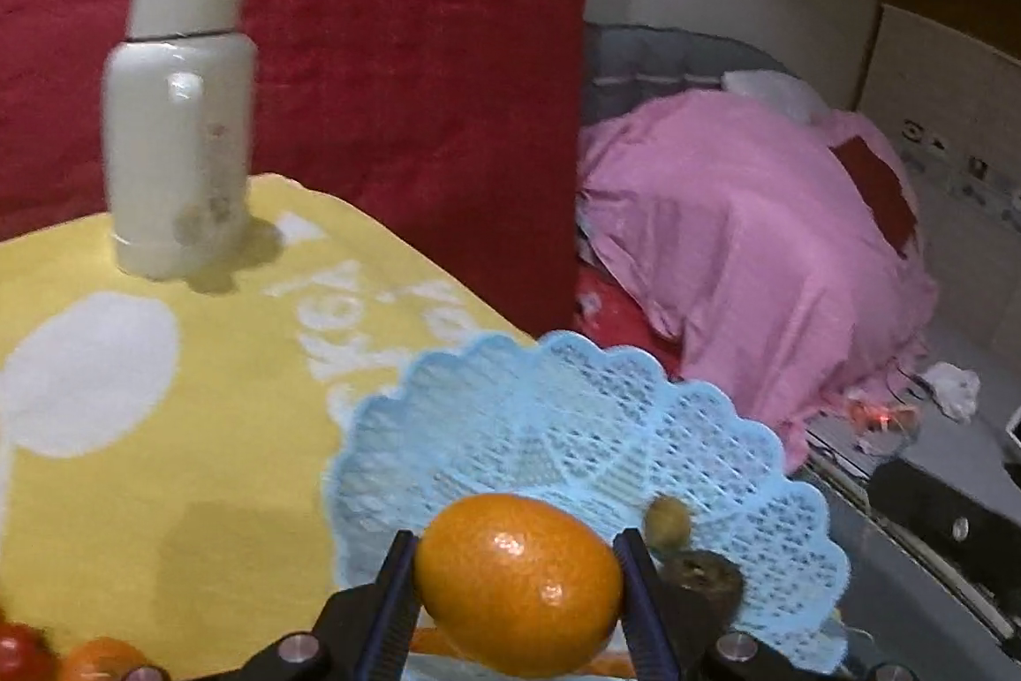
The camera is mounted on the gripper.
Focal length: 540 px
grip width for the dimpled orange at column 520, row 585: 1.8 in
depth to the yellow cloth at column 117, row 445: 8.9 in
